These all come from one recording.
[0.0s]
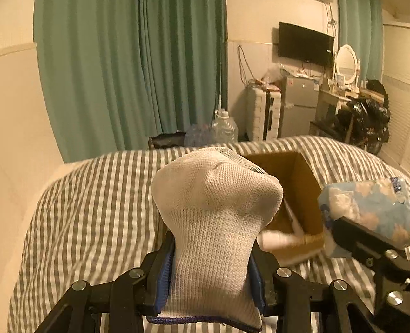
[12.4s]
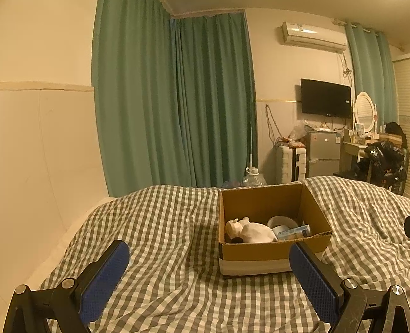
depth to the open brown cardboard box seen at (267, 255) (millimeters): 301
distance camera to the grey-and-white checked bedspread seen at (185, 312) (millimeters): 221
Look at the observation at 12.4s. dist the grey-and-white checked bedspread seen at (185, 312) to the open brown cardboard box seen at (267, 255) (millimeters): 169
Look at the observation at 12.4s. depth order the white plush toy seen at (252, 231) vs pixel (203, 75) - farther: pixel (203, 75)
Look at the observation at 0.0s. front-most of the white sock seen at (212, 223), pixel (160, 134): white sock seen at (212, 223)
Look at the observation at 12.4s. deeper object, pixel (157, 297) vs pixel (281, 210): pixel (281, 210)
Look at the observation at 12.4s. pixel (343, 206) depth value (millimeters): 420
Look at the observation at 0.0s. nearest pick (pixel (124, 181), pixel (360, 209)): pixel (360, 209)
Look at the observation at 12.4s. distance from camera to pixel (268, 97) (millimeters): 2164
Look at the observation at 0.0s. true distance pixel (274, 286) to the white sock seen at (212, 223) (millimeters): 40
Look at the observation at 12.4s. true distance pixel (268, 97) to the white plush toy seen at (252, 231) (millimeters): 2131
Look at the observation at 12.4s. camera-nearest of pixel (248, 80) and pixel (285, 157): pixel (285, 157)
